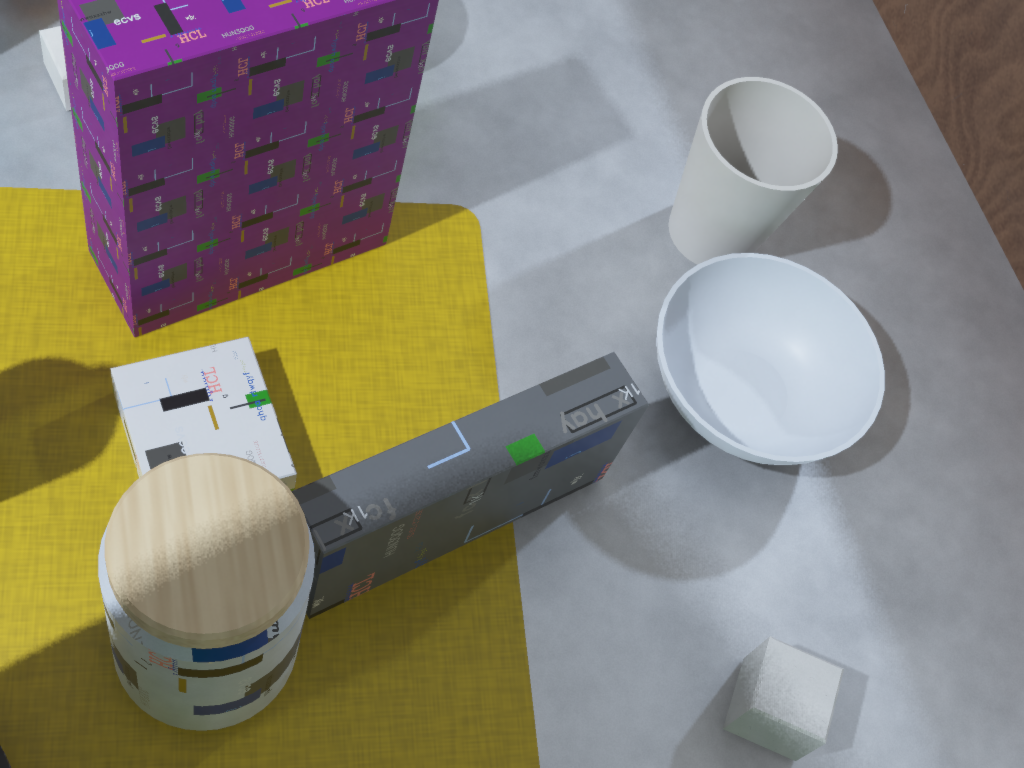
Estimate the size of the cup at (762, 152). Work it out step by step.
Real size ≈ 10.4 cm
Edge pixels: (732, 253), (784, 84)
Size in the image = √((784 - 732)² + (253 - 84)²) = 177 px
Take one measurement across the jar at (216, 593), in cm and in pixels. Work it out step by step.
Real size ≈ 8.5 cm
Edge pixels: (98, 570), (305, 611)
Size in the image = √((305 - 98)² + (611 - 570)²) = 211 px
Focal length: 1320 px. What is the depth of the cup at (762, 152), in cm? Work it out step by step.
Depth = focal length · real size / size in the image = 1320 · 10.4 / 177 = 77.6 cm
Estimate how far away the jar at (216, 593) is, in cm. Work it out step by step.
Depth = focal length · real size / size in the image = 1320 · 8.5 / 211 = 53.2 cm
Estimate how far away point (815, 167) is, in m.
0.778
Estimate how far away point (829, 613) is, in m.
0.732
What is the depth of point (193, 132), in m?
0.600
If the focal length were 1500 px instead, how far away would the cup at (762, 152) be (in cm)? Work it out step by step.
Depth = focal length · real size / size in the image = 1500 · 10.4 / 177 = 88.1 cm
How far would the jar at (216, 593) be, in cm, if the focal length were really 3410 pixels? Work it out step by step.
Depth = focal length · real size / size in the image = 3410 · 8.5 / 211 = 137.4 cm
